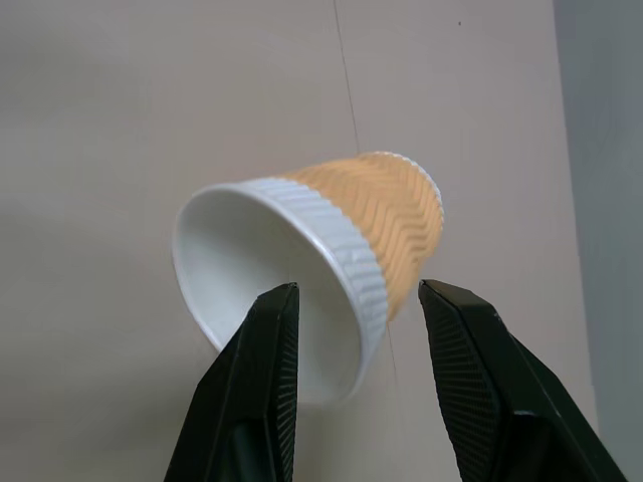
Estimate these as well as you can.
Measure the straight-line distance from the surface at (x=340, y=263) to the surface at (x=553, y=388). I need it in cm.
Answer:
5.1 centimeters
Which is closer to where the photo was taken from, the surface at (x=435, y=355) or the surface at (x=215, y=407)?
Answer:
The surface at (x=215, y=407)
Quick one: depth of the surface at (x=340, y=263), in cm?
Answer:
9.8 centimeters
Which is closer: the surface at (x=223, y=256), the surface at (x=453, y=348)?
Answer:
The surface at (x=453, y=348)
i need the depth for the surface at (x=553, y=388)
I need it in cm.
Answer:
6.1 centimeters
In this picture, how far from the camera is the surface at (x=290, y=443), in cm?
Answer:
7.3 centimeters
